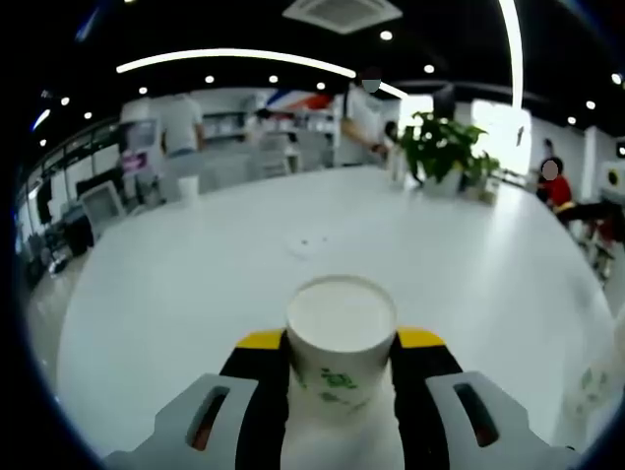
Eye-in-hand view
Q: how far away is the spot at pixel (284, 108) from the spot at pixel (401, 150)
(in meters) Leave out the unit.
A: 5.07
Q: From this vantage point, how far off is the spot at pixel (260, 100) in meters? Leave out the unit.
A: 4.24
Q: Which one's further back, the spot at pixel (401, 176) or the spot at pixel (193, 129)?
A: spot at pixel (193, 129)
